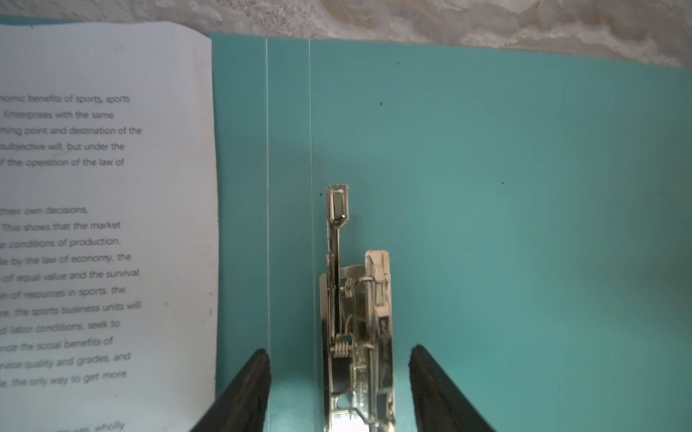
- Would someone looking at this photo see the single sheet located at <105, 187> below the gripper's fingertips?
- No.
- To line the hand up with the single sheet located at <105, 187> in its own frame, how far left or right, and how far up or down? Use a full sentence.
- Aligning the claw with the single sheet located at <105, 187> in the tool frame takes 10.0 cm left and 5.3 cm up.
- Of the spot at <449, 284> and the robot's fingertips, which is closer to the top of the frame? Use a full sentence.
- The spot at <449, 284> is nearer the top of the frame than the robot's fingertips.
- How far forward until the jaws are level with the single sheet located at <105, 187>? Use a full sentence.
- Ignoring sideways offset, the single sheet located at <105, 187> is ahead of the fingertips along the gripper's axis by 4.0 cm.
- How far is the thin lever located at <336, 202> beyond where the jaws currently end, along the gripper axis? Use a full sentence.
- The along-axis distance from the fingertips to the thin lever located at <336, 202> works out to 3.9 cm.
